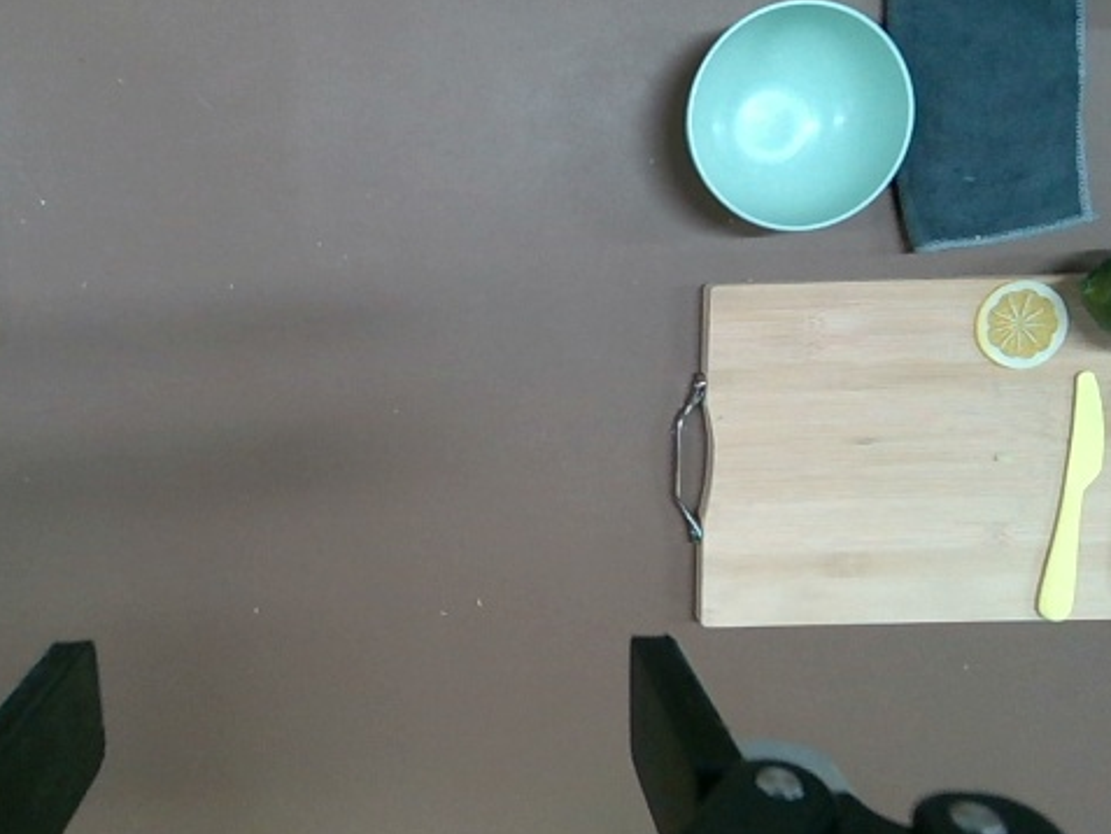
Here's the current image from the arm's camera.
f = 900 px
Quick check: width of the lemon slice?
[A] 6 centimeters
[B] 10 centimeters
A
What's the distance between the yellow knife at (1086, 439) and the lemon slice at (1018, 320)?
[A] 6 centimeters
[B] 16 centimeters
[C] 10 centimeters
C
